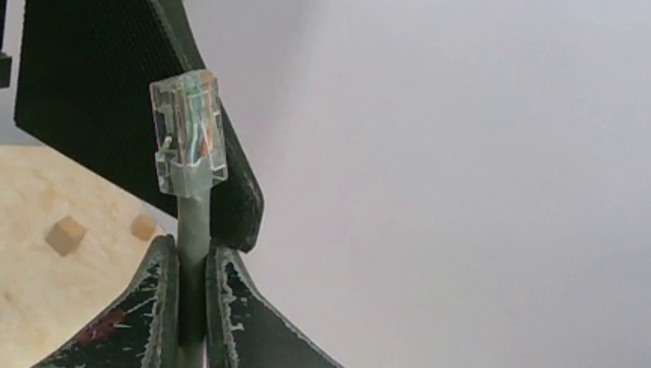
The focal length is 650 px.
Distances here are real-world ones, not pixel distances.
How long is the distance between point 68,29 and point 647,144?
2.246 feet

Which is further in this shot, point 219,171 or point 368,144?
point 368,144

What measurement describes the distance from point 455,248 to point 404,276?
0.071 metres

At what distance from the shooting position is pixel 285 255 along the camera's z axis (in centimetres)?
88.2

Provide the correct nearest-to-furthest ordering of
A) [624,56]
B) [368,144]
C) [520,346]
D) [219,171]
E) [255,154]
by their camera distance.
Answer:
[219,171] → [624,56] → [520,346] → [368,144] → [255,154]

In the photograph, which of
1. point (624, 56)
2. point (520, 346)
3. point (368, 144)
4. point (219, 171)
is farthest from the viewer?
point (368, 144)

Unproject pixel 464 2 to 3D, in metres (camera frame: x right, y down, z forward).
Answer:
(0.156, -0.210, 0.780)

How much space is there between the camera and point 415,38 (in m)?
0.803

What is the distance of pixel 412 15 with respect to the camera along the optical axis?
805 mm

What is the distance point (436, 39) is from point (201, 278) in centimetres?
71.6

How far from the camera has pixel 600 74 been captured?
72.9 cm

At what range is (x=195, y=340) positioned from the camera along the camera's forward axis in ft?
0.399

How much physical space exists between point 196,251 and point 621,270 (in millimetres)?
692

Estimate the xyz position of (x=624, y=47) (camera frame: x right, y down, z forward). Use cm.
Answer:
(30.0, -14.0, 71.8)

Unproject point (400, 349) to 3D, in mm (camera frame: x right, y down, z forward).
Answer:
(85, 199, 823)

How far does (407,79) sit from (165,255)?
714 millimetres

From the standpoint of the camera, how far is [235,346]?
85 millimetres

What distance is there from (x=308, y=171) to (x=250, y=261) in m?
0.152

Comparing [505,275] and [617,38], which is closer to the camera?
[617,38]

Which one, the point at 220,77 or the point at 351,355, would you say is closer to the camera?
the point at 351,355

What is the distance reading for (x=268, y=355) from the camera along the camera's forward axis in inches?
3.22

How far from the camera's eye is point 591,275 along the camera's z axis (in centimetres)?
74.0

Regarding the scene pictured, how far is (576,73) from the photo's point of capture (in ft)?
2.421
